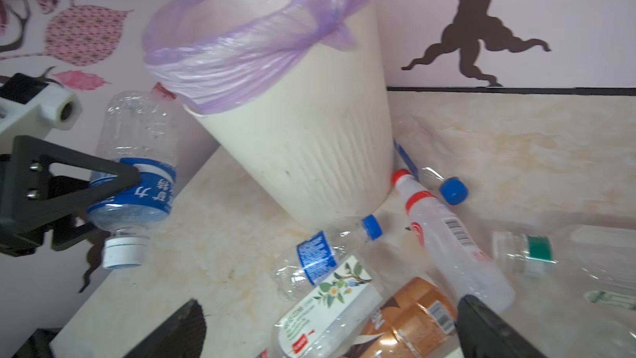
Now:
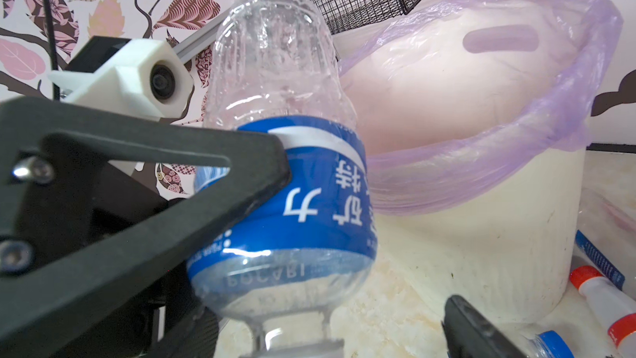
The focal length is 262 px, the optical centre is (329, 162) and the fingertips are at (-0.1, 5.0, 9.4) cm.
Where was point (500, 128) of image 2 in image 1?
[270, 17]
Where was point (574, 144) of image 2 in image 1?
[343, 43]
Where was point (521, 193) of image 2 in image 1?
[311, 84]
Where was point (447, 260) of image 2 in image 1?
[278, 157]
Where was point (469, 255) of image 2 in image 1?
[291, 149]
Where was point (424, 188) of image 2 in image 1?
[227, 75]
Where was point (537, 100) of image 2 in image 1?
out of view
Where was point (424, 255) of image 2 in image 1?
[261, 156]
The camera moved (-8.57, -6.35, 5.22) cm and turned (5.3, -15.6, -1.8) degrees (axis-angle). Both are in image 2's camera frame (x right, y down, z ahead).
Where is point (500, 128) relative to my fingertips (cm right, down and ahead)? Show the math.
Same point in image 1: (270, 17)
Lens distortion: small
Corrected for the turn = (270, 17) rotated by (-5.3, 15.6, 1.8) degrees = (347, 49)
Disparity in x = 347 - 500 = -153 px
Pixels from centre = 347 - 329 = 18 px
Depth = (focal length · move right - pixels from centre · move ahead) / disparity = (262 · (-8.57) - 18 · 5.22) / (-153) = (-2245.34 - 93.96) / (-153) = -2339.3 / (-153) = 15.3 cm
Right of the camera ≈ 10.0 cm
Down from the camera ≈ -1.8 cm
Offset = (right, down, depth) - fingertips = (10.0, -1.8, 15.3) - (-0.1, 5.0, 9.4) = (10.1, -6.8, 5.9) cm
Between the fingers? no
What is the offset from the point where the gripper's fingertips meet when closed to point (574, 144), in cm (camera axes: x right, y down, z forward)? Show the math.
Same point in image 1: (343, 43)
Lens distortion: small
Corrected for the turn = (343, 43) rotated by (-5.3, 15.6, 1.8) degrees = (419, 67)
Disparity in x = 419 - 574 = -155 px
Pixels from centre = 419 - 329 = 90 px
Depth = (focal length · move right - pixels from centre · move ahead) / disparity = (262 · (-8.57) - 90 · 5.22) / (-155) = (-2245.34 - 469.8) / (-155) = -2715.14 / (-155) = 17.5 cm
Right of the camera ≈ 16.5 cm
Down from the camera ≈ -1.1 cm
Offset = (right, down, depth) - fingertips = (16.5, -1.1, 17.5) - (-0.1, 5.0, 9.4) = (16.6, -6.1, 8.1) cm
Between the fingers? no
